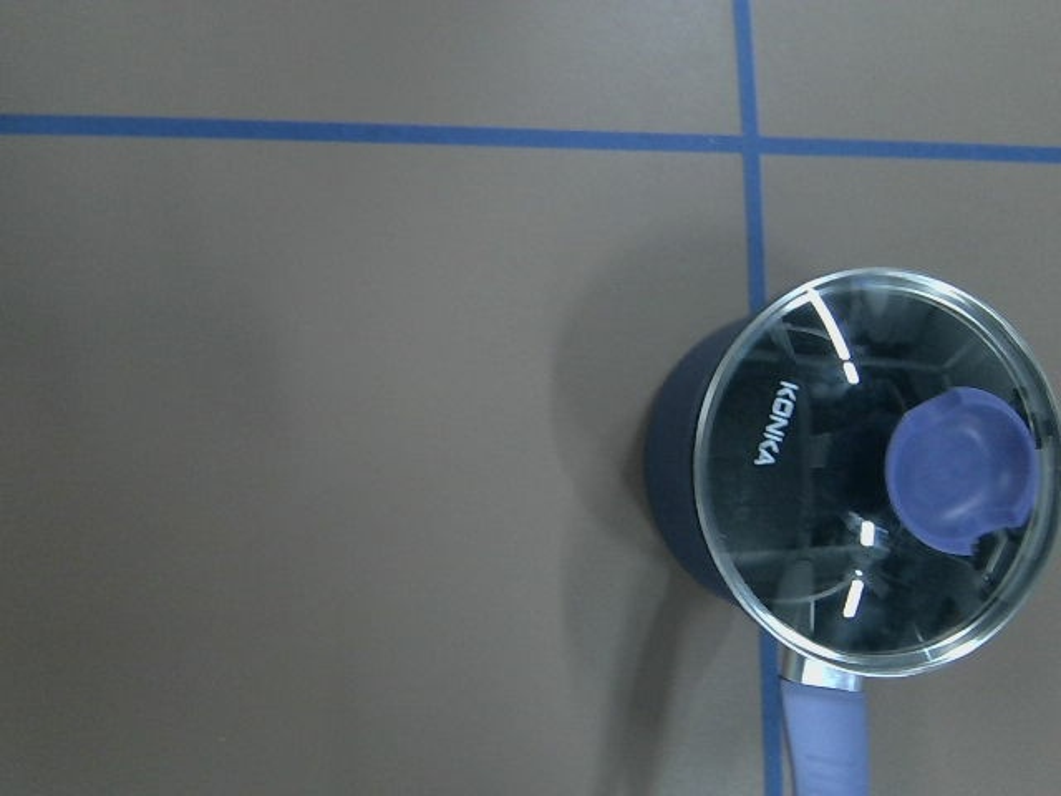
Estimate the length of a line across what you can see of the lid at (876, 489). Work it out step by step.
Real size: about 17.4 cm
Edge pixels: (876, 269), (876, 674)
Apparent size = 674 - 269 = 405 px
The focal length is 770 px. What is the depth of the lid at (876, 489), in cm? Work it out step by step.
Depth = focal length * real size / apparent size = 770 * 17.4 / 405 = 33.1 cm
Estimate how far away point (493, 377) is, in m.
0.395
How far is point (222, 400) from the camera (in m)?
0.372
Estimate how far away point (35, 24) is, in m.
0.367
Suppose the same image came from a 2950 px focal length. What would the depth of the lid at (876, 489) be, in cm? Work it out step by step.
Depth = focal length * real size / apparent size = 2950 * 17.4 / 405 = 126.7 cm
